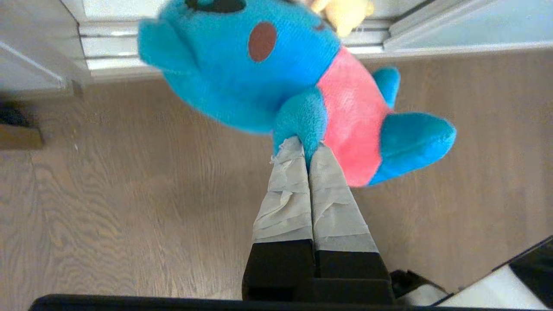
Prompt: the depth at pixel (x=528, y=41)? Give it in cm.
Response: 101.7 cm

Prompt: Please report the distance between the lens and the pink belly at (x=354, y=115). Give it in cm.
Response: 15.1 cm

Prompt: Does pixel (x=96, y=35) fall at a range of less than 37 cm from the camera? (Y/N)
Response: N

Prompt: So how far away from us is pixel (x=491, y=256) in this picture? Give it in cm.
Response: 107.0 cm

